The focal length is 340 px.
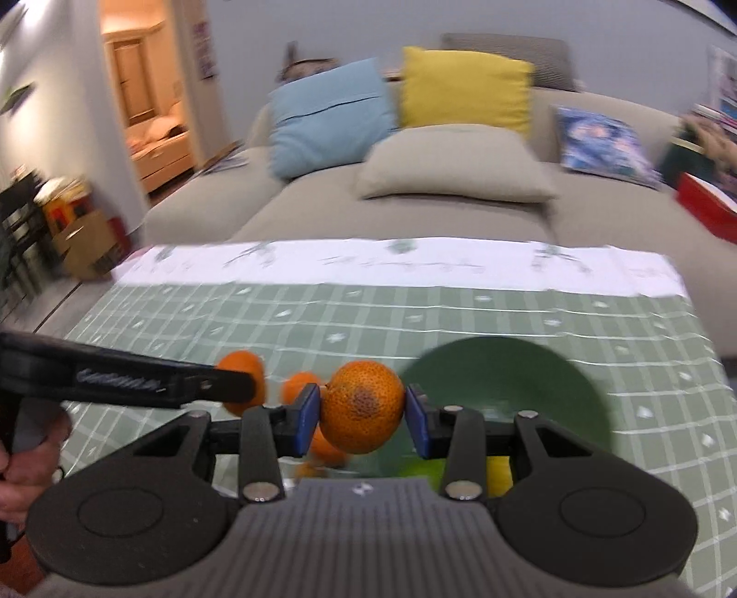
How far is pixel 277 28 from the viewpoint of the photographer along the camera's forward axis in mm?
1082

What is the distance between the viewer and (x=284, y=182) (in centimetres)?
105.8

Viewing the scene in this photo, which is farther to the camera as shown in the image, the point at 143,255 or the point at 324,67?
the point at 324,67

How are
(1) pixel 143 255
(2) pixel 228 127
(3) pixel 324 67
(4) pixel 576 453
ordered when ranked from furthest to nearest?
(2) pixel 228 127
(3) pixel 324 67
(1) pixel 143 255
(4) pixel 576 453

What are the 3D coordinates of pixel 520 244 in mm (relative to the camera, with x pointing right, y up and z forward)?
(281, 120, 574)

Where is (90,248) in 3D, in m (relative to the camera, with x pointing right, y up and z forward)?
(-1.592, 0.363, 1.515)

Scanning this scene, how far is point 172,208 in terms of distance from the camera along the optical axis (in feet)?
2.630

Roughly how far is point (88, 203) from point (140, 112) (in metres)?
3.068

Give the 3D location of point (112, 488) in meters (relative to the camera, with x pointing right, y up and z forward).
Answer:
(-0.049, -0.034, 0.047)

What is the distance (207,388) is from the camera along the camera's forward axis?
14.3 cm

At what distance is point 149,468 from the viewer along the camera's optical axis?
56 mm

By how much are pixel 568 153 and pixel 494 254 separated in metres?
0.595

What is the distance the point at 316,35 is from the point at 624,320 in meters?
1.474

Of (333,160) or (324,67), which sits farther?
(324,67)

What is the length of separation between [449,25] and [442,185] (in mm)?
901

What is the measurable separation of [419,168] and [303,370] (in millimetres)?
532

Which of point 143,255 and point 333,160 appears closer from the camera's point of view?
point 143,255

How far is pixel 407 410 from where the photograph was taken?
13.0cm

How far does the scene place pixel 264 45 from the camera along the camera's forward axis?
1.144m

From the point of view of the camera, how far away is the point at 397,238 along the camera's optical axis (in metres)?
0.640

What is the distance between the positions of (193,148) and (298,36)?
6.388ft

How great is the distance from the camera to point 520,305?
448mm

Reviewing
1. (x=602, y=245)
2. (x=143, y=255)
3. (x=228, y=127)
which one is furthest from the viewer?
(x=228, y=127)
